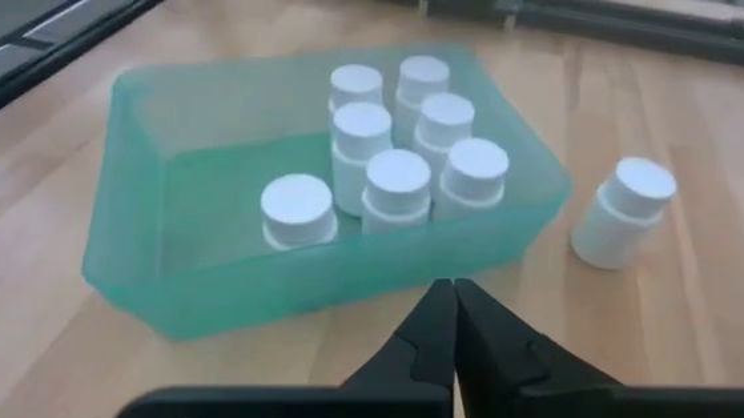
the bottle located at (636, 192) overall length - 8 cm.
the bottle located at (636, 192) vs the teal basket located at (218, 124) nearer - The bottle.
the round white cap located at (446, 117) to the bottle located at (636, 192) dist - 12 cm.
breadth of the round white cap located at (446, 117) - 3 cm.
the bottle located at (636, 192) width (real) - 4 cm.
